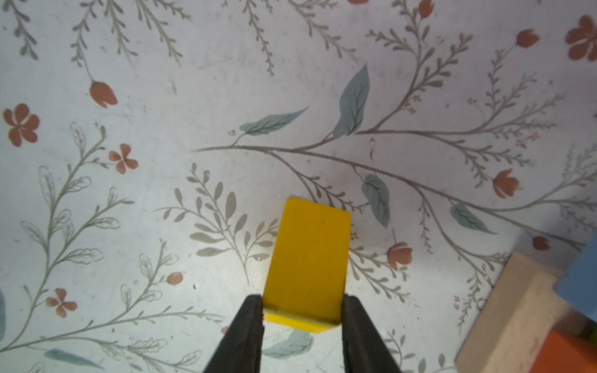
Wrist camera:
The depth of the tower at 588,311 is 9.4 cm.
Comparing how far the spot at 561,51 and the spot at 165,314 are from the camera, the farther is the spot at 165,314.
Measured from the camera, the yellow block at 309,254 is 10.3 cm away.
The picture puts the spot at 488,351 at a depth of 11.7 cm.
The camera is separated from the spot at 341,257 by 10.3 cm.
